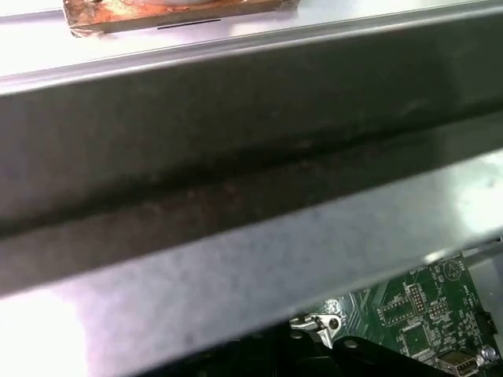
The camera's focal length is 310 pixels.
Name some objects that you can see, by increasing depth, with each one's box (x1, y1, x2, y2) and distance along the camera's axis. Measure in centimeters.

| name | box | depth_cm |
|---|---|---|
| green circuit board | [309, 254, 503, 376] | 18.1 |
| grey metal beam | [0, 0, 497, 93] | 18.9 |

